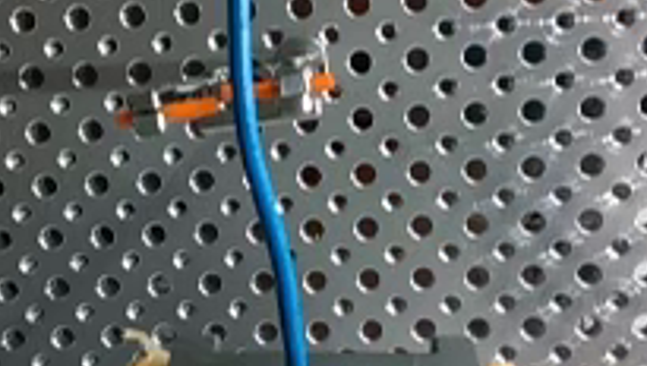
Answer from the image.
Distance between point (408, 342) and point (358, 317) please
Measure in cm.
About 2.1cm
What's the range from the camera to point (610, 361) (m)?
About 0.342m
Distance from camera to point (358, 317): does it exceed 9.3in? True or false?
True
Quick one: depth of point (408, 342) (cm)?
About 34.8cm
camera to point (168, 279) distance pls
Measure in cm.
About 35.1cm
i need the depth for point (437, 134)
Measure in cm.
About 33.4cm
